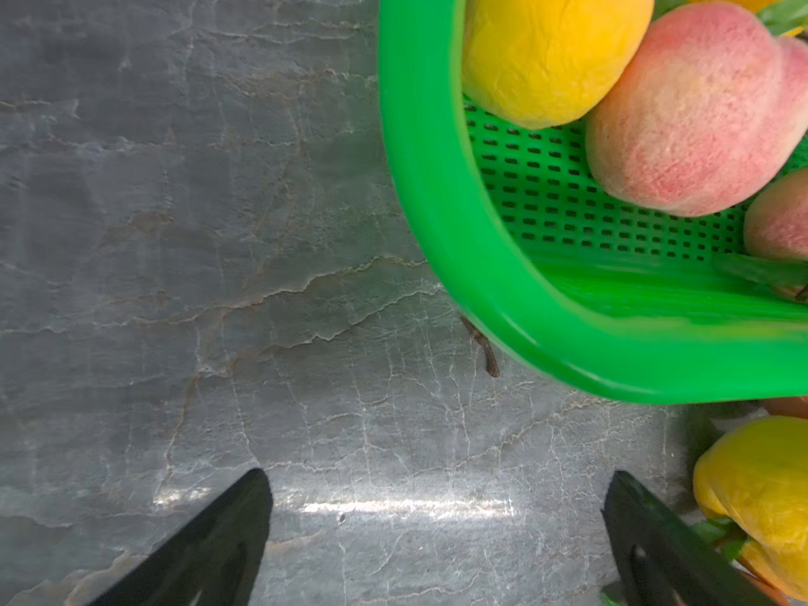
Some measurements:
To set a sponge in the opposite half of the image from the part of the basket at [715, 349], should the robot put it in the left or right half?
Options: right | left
left
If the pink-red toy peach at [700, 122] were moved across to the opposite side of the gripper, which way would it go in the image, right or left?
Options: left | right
left
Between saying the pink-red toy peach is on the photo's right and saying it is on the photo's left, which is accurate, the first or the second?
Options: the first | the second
the first
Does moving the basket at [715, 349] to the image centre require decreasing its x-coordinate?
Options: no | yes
yes
